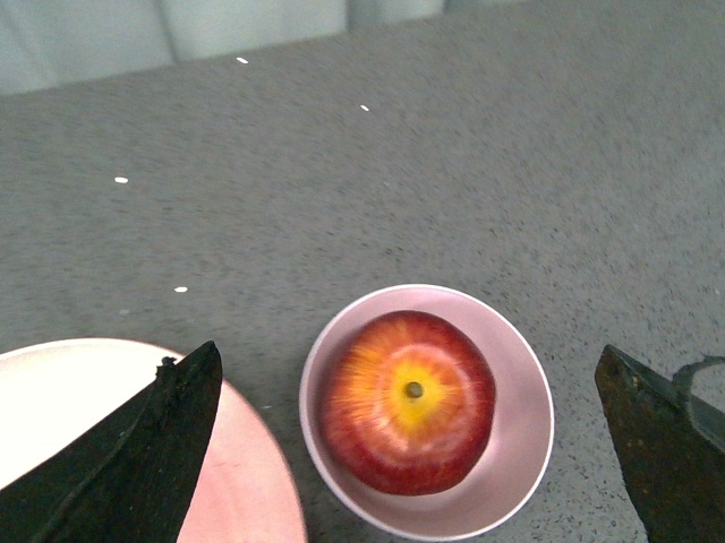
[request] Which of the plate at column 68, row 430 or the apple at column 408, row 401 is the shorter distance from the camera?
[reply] apple
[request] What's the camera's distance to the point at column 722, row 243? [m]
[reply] 0.337
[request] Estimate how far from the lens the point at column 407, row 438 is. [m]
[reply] 0.183
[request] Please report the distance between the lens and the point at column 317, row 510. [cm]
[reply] 22.4
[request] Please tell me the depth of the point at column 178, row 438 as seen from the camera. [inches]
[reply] 3.2
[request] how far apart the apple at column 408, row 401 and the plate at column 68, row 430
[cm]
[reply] 17.3
